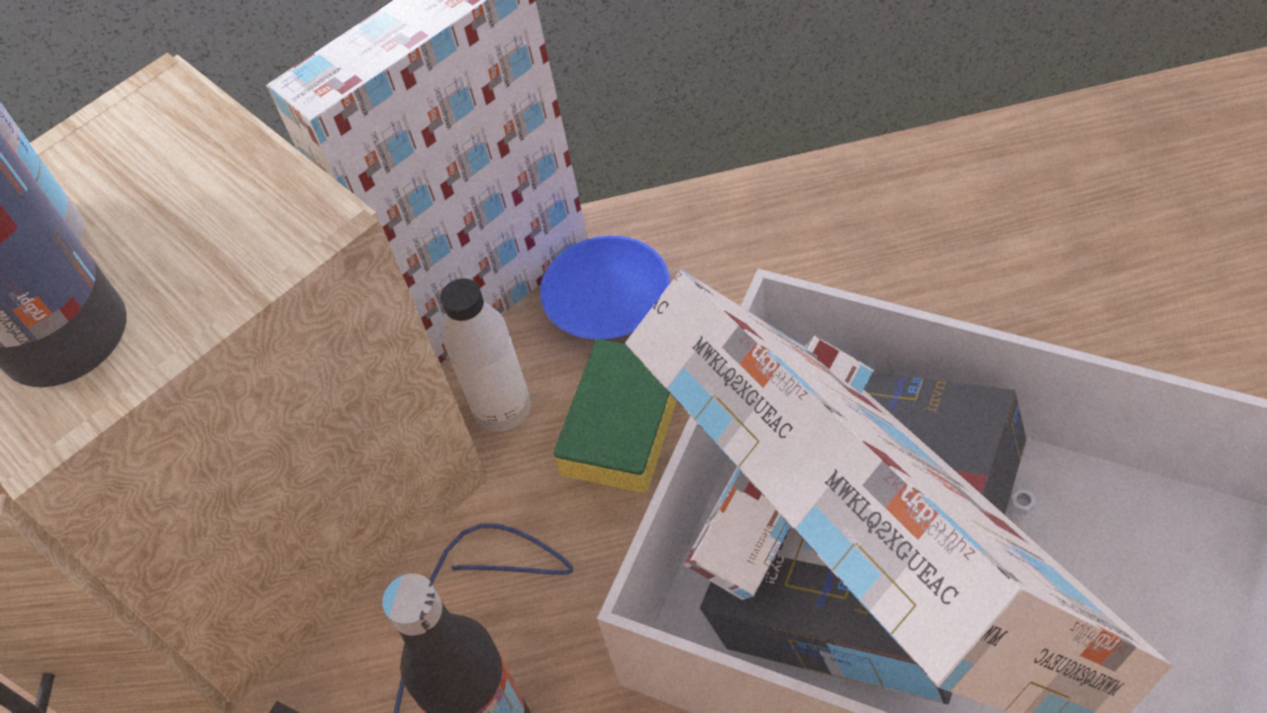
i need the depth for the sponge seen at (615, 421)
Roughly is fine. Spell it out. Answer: Nine hundred ninety-one millimetres
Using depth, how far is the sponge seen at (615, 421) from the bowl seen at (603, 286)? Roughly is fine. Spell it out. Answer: One hundred sixty-three millimetres
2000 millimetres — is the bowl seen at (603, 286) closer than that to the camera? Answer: Yep
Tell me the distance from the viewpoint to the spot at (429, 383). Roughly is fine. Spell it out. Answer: Eight hundred eighty-four millimetres
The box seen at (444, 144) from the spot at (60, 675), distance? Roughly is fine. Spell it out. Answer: Four hundred fifty-three millimetres
